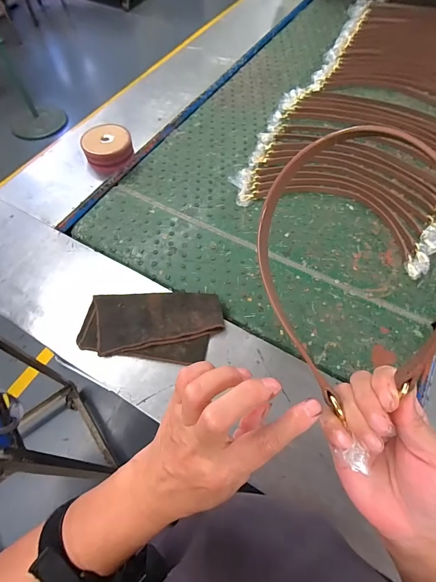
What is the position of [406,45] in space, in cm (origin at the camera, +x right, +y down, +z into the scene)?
(66.8, -87.1, 113.1)

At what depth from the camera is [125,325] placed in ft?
1.930

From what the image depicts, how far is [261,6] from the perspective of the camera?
1.287m

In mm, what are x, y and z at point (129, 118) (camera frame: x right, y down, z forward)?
(-252, -489, 908)

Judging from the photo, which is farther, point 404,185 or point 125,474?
point 404,185

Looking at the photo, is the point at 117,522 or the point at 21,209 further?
the point at 21,209

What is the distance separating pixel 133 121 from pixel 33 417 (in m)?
1.127

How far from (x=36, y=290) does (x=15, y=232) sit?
6.93 inches

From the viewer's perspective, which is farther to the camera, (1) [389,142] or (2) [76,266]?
(1) [389,142]

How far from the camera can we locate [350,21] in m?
1.195

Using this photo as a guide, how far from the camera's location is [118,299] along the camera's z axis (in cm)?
60.8

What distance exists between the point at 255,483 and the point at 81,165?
0.818 metres

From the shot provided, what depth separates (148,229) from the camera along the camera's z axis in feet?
2.421

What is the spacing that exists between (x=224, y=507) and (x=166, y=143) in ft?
2.840

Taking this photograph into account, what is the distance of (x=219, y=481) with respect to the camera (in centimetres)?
20.9

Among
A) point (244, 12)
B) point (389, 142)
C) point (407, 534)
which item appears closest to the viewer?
point (407, 534)

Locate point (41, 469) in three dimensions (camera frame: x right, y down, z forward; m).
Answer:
(-0.335, 0.338, 0.604)

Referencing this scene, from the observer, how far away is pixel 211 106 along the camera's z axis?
0.971 meters

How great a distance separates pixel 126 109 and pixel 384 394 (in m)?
0.999

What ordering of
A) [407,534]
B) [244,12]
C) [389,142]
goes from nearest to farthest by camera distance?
1. [407,534]
2. [389,142]
3. [244,12]

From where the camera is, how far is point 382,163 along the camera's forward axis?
83.8 cm

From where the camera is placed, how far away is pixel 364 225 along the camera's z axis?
73.8 centimetres

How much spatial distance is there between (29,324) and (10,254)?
7.22 inches
